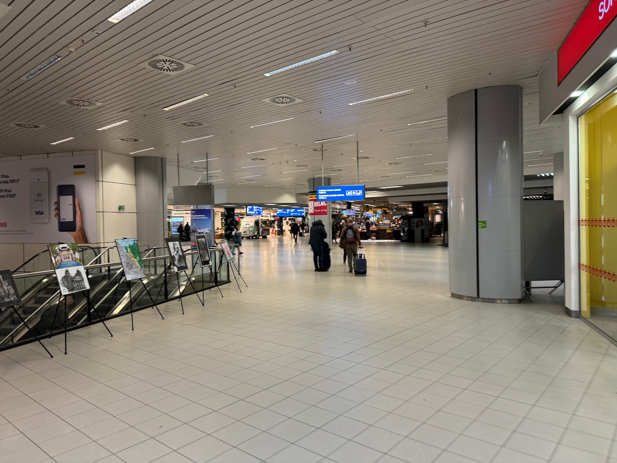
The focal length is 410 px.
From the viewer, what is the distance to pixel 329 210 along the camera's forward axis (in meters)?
20.2

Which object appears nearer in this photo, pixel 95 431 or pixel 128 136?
pixel 95 431

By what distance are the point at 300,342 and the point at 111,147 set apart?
970cm

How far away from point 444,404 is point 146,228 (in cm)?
1244

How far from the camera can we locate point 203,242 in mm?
8802

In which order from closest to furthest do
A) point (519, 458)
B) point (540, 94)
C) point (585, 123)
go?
point (519, 458) → point (585, 123) → point (540, 94)

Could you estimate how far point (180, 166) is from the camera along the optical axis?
53.8 ft

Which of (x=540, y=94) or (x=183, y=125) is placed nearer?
(x=540, y=94)

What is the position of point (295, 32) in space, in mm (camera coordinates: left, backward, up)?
(170, -5139, 2511)

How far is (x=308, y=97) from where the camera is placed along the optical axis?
7843 mm

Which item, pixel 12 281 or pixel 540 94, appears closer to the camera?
pixel 12 281

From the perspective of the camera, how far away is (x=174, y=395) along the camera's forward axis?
11.9 ft

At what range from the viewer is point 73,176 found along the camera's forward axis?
12.6m

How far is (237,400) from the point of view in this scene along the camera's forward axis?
350 cm

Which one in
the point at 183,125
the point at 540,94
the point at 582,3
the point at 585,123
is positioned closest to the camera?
the point at 582,3

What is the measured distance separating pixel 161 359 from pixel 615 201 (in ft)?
18.7

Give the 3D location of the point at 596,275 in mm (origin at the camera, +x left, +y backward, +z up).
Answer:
(-3958, -5595, -609)

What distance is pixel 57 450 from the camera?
8.99 ft

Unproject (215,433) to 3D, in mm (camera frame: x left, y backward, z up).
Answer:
(669, -2939, -1454)

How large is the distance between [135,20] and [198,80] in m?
2.07

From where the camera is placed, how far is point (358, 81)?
7039 millimetres

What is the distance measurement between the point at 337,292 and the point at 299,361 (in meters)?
4.53

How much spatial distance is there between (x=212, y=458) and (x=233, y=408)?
0.72 metres
